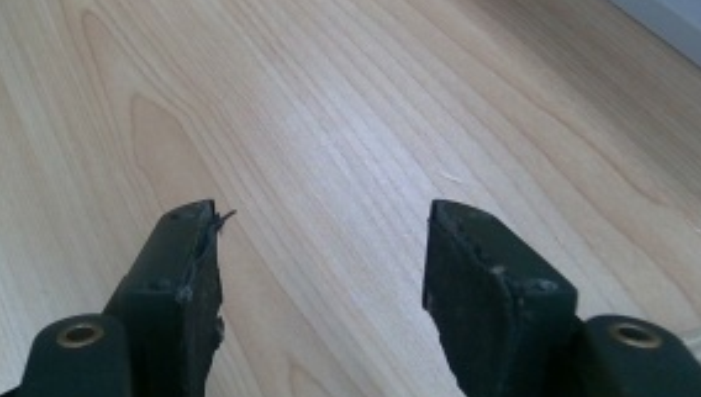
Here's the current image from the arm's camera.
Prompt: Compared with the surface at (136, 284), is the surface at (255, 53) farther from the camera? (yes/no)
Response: yes

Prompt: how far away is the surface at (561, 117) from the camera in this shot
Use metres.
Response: 0.202 metres

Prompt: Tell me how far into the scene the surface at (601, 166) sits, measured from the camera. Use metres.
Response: 0.194 metres

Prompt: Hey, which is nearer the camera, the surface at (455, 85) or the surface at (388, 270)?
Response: the surface at (388, 270)

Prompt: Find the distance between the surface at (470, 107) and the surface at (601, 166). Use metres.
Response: 0.048 metres

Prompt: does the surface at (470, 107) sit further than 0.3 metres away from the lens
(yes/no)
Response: no

